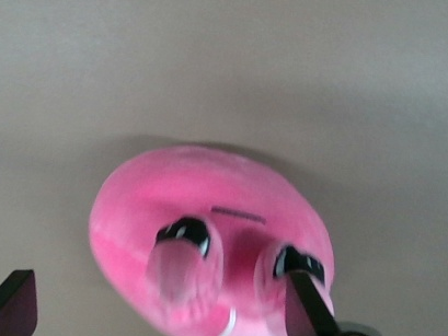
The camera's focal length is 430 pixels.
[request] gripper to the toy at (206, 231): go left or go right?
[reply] right
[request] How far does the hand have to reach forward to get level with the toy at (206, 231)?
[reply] 0.075 metres
